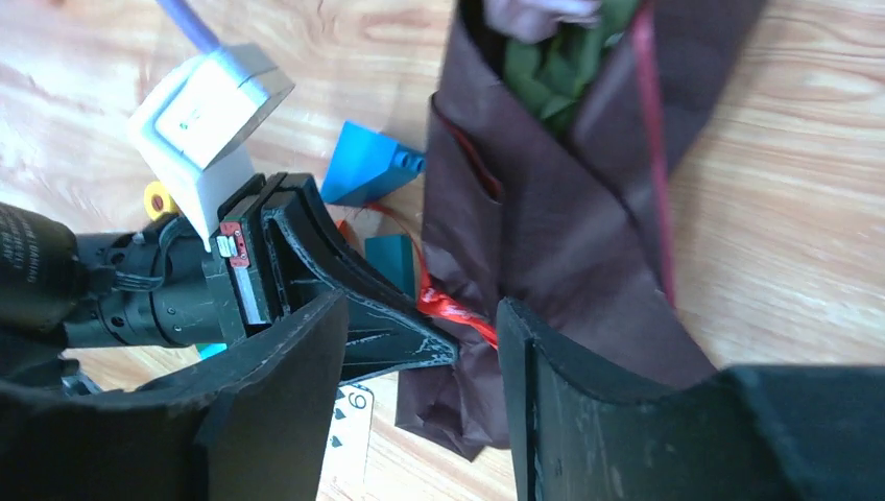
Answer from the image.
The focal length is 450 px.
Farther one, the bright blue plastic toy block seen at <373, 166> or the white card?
The white card.
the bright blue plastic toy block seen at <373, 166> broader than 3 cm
Yes.
